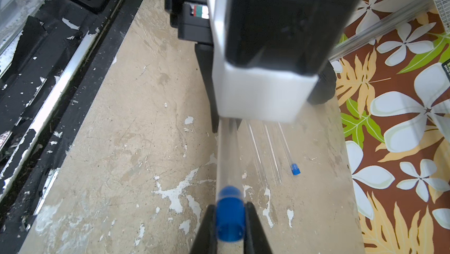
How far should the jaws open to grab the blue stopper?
1.3 cm
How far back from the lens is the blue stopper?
7.8 cm
